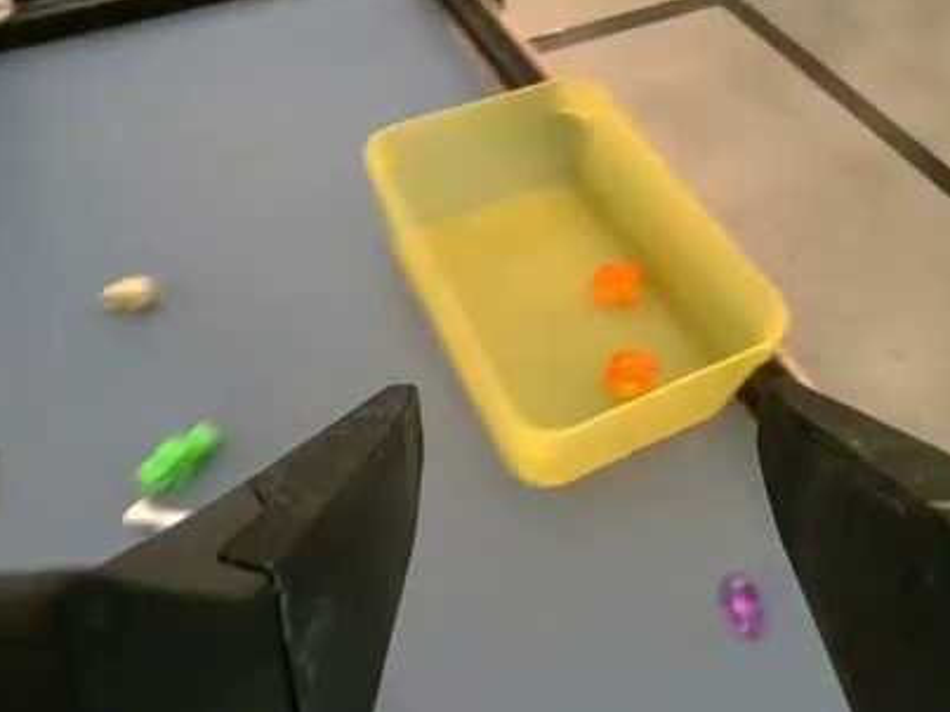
1. Should someone who says the small purple trinket near <741, 600> appears right of the gripper in the wrist camera view be corrected?
No.
2. If each half of the frame held a separate inventory, which half's inventory, left or right, would contain the small purple trinket near <741, 600>?
Right.
